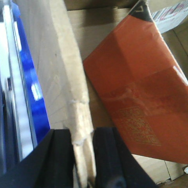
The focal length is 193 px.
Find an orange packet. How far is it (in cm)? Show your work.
Location: (143, 86)
Endpoints: (112, 31), (185, 163)
Apparent size = √((185 − 112)² + (163 − 31)²) = 151 px
Actual size ≈ 15.1 cm
Depth = focal length × actual size / apparent size = 193 × 15.1 / 151 = 19.3 cm
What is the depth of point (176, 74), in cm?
14.7
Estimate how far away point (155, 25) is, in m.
0.147
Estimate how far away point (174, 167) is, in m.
0.301
